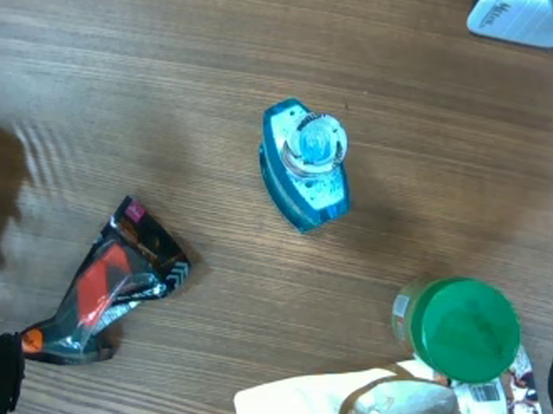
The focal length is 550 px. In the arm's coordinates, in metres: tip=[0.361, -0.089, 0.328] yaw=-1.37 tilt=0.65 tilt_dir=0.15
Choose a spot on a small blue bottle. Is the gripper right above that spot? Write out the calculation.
Small blue bottle: at (304, 144)
Spot straight below the gripper: (261, 293)
Error right in the picture ≈ 0.019 m
Error up in the picture ≈ 0.079 m
Picture right, in the arm's axes = (cos(yaw), sin(yaw)) = (cos(-1.37), sin(-1.37)) = (0.199, -0.980)
Picture up, in the arm's axes = (-sin(yaw), cos(yaw)) = (0.980, 0.199)
Move = error right × picture right + error up × picture up = 0.019 × (0.199, -0.980) + 0.079 × (0.980, 0.199) = (0.081, -0.003) m
Target = tip + move = (0.361, -0.089) + (0.081, -0.003) = (0.442, -0.092) m
Length of the move = √(0.081² + (-0.003)²) = 0.081 m
Lined up (within 0.02 m)? 0.081 ≥ 0.02, so no
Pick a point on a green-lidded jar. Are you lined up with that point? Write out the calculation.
Green-lidded jar: at (456, 326)
Spot straight below the gripper: (261, 293)
Error right in the picture ≈ 0.126 m
Error up in the picture ≈ -0.017 m
Picture right, in the arm's axes = (cos(yaw), sin(yaw)) = (cos(-1.37), sin(-1.37)) = (0.199, -0.980)
Picture up, in the arm's axes = (-sin(yaw), cos(yaw)) = (0.980, 0.199)
Move = error right × picture right + error up × picture up = 0.126 × (0.199, -0.980) + (-0.017) × (0.980, 0.199) = (0.008, -0.127) m
Target = tip + move = (0.361, -0.089) + (0.008, -0.127) = (0.369, -0.216) m
Length of the move = √(0.008² + (-0.127)²) = 0.127 m
Lined up (within 0.02 m)? 0.127 ≥ 0.02, so no
